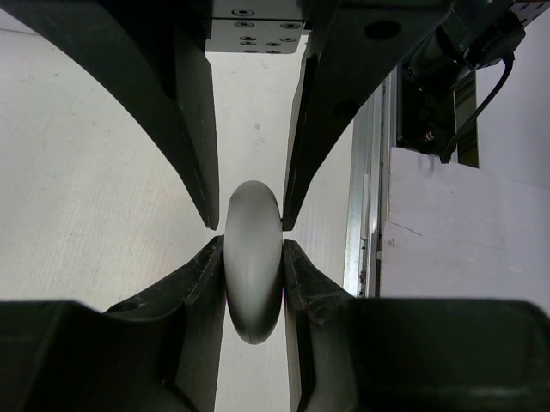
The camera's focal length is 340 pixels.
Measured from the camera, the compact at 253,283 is 11cm away.
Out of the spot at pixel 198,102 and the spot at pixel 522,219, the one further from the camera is the spot at pixel 522,219.
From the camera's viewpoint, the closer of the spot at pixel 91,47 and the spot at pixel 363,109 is the spot at pixel 91,47.
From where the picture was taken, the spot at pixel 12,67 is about 33cm away.
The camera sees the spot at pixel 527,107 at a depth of 44cm.
